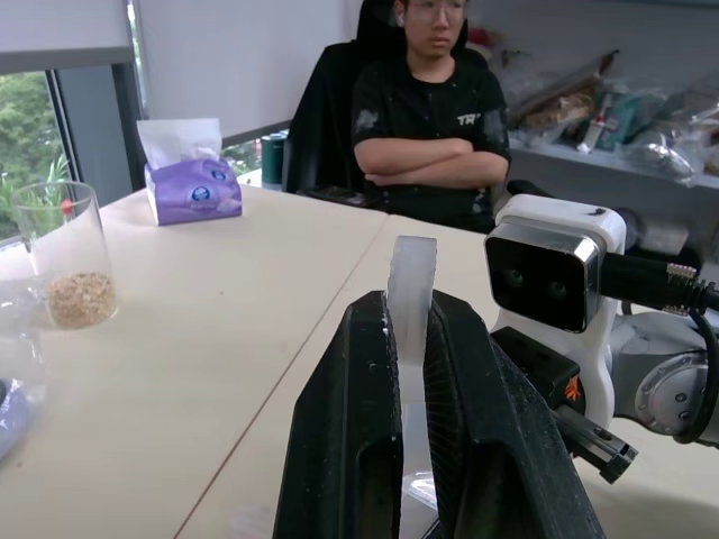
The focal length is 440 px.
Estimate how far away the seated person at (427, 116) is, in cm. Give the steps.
Physical span ≈ 38.7 cm
Edge pixels: (352, 116), (504, 116)
Span in the image = 504 - 352 = 152 px
Depth = focal length * physical span / span in the image = 440 * 38.7 / 152 = 112.0 cm
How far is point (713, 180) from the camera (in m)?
1.273
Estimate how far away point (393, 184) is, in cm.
108.0
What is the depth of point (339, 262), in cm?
54.6
